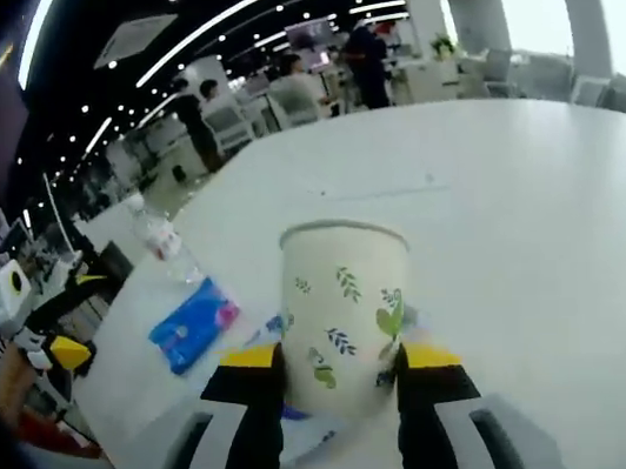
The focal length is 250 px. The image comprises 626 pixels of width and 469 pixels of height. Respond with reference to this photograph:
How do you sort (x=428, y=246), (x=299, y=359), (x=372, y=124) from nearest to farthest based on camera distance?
(x=299, y=359)
(x=428, y=246)
(x=372, y=124)

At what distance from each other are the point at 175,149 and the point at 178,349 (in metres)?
4.885

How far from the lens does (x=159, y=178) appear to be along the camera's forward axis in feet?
14.120

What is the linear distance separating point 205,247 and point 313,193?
244mm

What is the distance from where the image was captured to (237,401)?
0.209 ft

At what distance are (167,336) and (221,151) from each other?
9.287 feet

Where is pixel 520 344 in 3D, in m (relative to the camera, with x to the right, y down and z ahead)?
(0.180, 0.099, 0.147)

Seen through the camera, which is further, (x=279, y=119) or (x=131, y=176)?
(x=131, y=176)

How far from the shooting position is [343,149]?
605 mm

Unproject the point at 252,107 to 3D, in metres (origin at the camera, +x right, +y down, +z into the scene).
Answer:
(-0.875, -1.754, 3.086)

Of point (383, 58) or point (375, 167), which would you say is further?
point (383, 58)

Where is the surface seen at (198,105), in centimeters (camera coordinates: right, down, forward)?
(-158.7, -172.9, 279.4)

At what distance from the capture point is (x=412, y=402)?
0.205 feet

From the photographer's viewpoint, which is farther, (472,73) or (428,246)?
(472,73)

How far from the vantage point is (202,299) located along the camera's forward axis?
304 millimetres

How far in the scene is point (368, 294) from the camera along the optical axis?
0.298 ft

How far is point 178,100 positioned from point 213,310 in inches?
141.32

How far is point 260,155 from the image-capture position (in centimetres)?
83.7

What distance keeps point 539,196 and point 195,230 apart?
0.690 meters

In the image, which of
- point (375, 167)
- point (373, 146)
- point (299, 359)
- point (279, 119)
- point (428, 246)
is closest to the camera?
point (299, 359)

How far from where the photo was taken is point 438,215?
1.021 feet

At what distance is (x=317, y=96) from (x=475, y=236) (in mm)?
2231

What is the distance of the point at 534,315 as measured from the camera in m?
0.157
